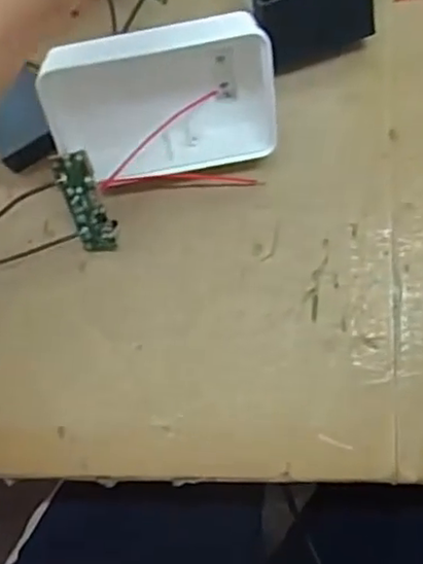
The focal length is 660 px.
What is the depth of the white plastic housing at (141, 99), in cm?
27.9
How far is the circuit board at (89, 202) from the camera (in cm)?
28.3
